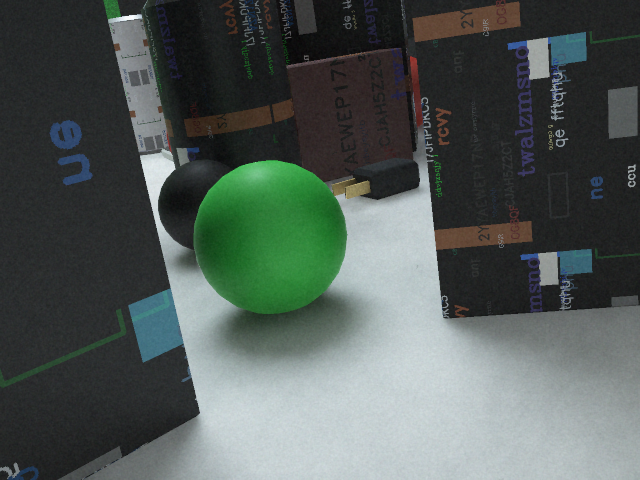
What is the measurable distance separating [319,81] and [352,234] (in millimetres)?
137

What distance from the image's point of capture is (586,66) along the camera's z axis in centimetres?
17.2

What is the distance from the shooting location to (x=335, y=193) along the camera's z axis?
13.97 inches

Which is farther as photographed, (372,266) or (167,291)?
(372,266)

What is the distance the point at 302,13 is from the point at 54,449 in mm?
368

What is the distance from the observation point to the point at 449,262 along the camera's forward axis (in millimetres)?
195

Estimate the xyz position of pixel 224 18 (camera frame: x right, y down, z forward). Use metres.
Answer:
(-0.046, -0.107, 0.315)

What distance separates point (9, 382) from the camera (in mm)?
136

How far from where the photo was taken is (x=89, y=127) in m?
0.14

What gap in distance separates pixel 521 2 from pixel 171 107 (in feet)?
0.69

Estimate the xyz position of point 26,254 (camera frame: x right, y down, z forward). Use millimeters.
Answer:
(-61, 3, 135)

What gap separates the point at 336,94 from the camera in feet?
1.33

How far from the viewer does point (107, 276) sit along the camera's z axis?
0.483ft

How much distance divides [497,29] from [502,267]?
0.221 ft

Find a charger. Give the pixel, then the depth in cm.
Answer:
(380, 179), 34.7 cm

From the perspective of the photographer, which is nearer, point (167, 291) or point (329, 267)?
point (167, 291)

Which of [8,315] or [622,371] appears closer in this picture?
[8,315]

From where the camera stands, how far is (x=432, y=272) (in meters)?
0.24
